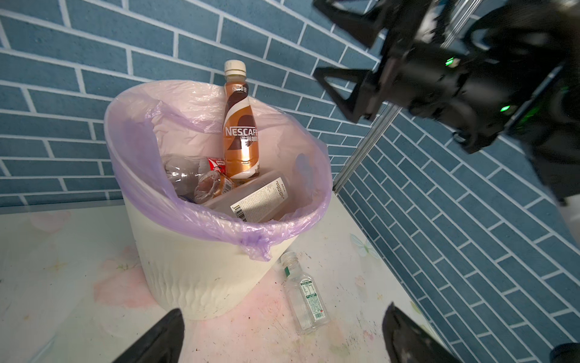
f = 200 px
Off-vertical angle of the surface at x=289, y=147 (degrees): 3 deg
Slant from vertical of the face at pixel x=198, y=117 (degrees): 5 deg
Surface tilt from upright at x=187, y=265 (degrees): 4 deg
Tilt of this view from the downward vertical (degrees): 56 deg
